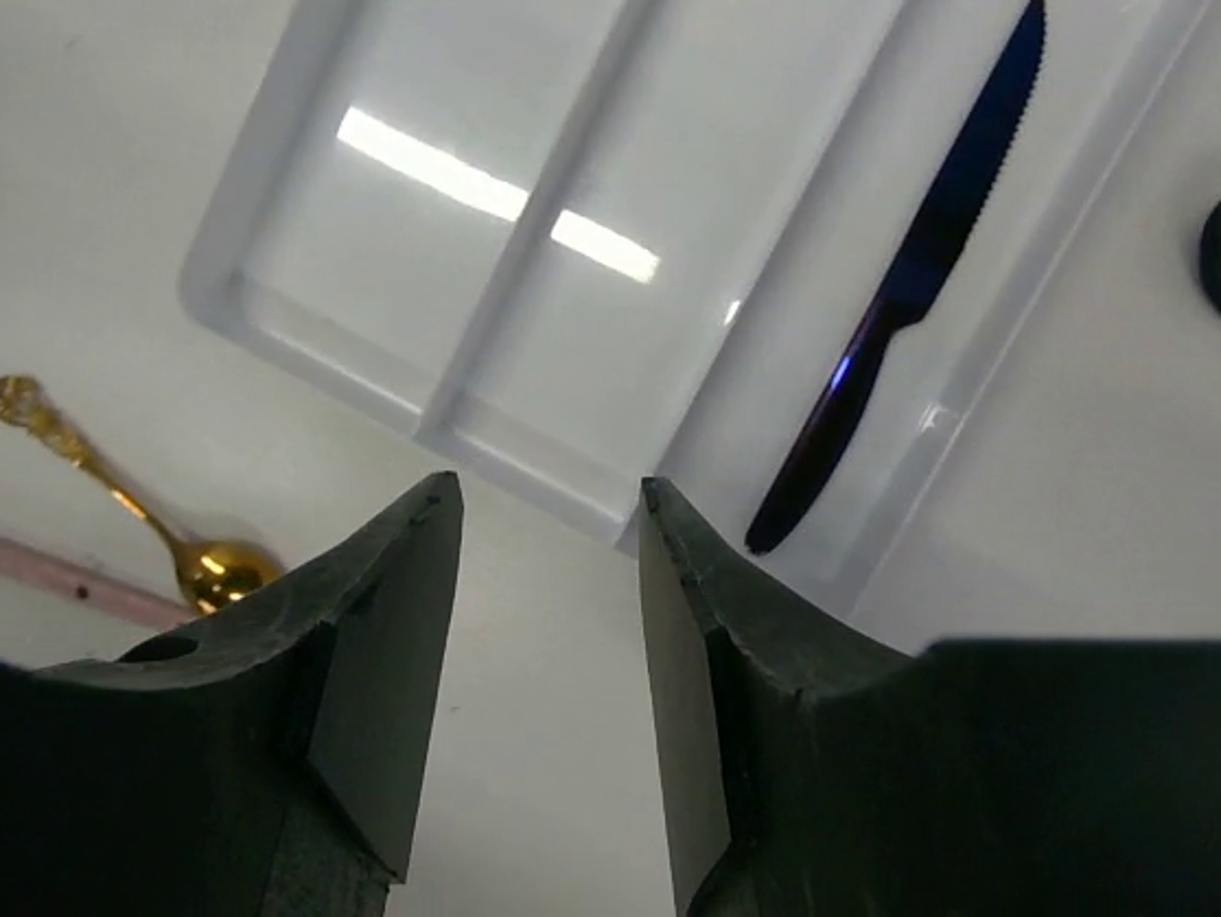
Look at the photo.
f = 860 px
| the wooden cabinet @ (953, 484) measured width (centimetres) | No wooden cabinet in view. |
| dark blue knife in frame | True. |
